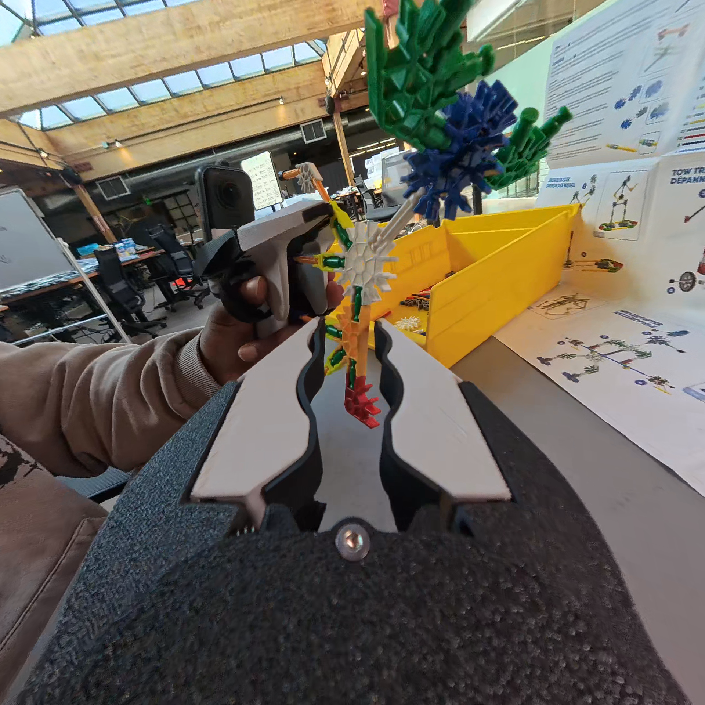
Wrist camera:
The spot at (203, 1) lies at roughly 3868 millimetres from the camera.
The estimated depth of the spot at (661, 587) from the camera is 136 millimetres.
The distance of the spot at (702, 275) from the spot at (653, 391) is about 140 millimetres.
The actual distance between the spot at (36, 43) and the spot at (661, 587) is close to 6730 millimetres.
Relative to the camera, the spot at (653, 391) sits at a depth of 227 millimetres.
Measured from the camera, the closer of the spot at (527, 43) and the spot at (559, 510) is the spot at (559, 510).
